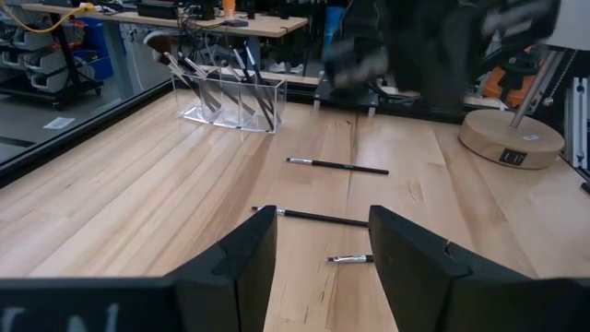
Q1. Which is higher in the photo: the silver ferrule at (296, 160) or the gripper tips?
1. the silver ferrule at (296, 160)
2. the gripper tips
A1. 1. the silver ferrule at (296, 160)

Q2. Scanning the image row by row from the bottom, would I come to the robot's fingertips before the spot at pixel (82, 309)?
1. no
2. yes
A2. 1. no

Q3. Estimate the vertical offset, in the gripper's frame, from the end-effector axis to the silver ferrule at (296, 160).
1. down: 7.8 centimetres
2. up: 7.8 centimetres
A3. 1. down: 7.8 centimetres

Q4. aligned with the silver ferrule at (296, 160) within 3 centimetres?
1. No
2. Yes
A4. 1. No

